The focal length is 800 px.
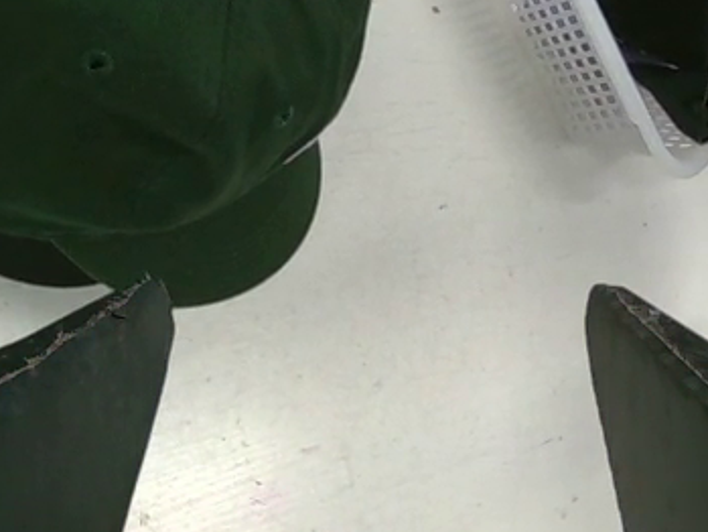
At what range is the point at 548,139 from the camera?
0.614m

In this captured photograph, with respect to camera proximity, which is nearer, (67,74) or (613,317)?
(613,317)

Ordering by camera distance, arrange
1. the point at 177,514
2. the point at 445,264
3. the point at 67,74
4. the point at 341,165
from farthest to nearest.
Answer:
1. the point at 445,264
2. the point at 341,165
3. the point at 177,514
4. the point at 67,74

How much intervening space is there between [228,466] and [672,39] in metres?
0.420

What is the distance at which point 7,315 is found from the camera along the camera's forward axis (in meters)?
0.402

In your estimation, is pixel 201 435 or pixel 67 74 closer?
pixel 67 74

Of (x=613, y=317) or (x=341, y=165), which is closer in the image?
(x=613, y=317)

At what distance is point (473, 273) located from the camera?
0.565 meters

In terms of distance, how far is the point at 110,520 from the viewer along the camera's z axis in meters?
0.126

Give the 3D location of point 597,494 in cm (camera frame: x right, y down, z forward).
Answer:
(19.1, 17.8, 62.2)

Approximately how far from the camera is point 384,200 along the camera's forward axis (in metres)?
0.526

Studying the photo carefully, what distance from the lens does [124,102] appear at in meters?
0.211

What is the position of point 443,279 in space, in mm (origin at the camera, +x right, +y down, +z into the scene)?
(62, 9, 550)

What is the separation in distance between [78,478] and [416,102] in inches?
18.18

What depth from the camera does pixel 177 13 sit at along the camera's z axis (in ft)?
0.675

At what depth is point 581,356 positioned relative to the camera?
62.1 cm

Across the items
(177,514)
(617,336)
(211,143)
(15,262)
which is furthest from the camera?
(177,514)

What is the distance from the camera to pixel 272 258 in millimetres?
382

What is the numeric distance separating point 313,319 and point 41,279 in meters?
0.161

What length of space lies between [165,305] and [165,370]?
0.012m

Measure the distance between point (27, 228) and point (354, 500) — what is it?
0.317 meters

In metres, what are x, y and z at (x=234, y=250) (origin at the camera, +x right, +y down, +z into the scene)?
(-0.052, -0.007, 0.354)

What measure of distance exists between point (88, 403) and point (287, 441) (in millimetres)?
374
